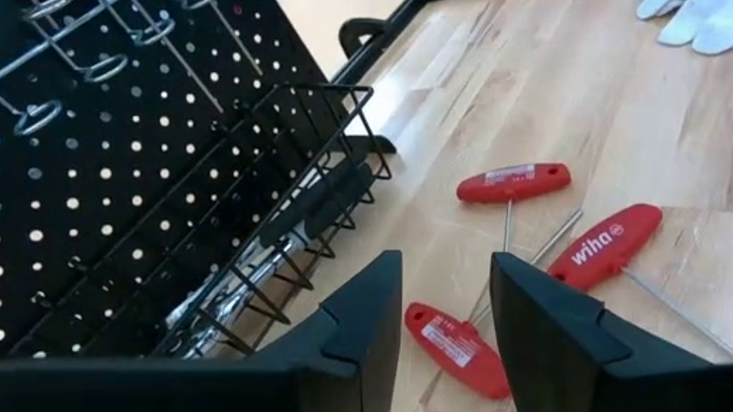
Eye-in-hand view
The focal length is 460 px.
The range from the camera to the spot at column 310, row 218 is 33.7 centimeters.
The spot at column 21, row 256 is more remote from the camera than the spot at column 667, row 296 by 6.3 centimeters.
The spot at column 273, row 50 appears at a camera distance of 38.1 centimeters.
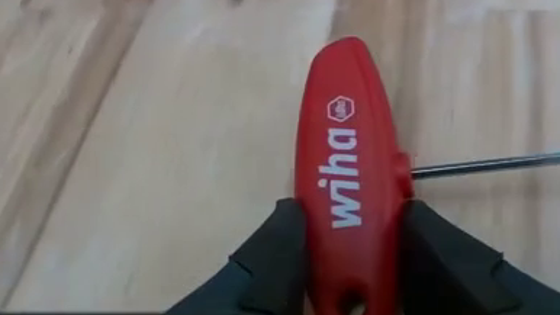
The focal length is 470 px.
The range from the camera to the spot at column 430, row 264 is 7.6 centimeters.
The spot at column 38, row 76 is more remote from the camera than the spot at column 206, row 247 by 3.3 centimeters.
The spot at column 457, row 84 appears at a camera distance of 9.5 centimeters.
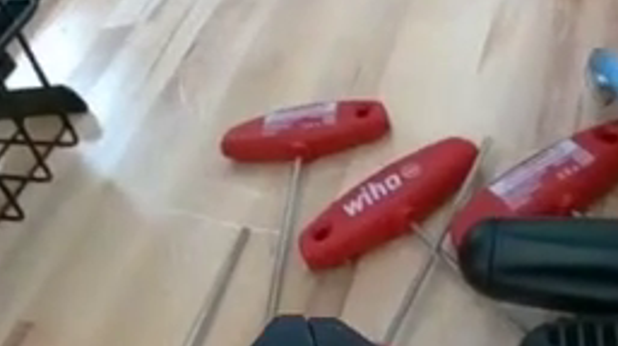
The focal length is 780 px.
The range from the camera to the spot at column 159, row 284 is 31.9 centimeters.
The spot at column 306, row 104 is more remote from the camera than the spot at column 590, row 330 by 15.7 centimeters.
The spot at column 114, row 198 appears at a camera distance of 37.4 centimeters.
